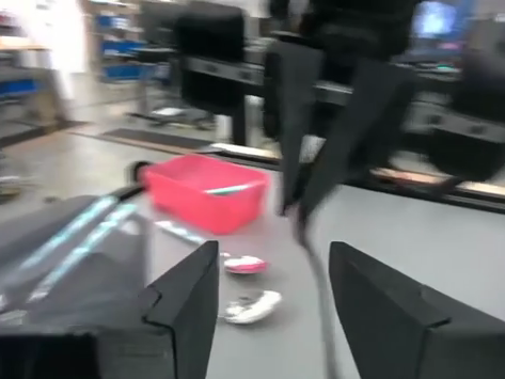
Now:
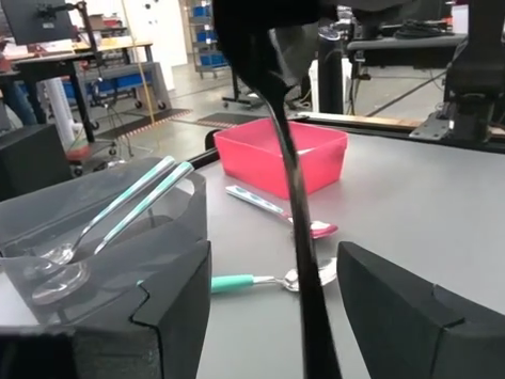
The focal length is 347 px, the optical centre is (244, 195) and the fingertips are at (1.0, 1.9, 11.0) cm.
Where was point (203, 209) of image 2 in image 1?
[142, 247]
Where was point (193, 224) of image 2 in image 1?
[131, 261]
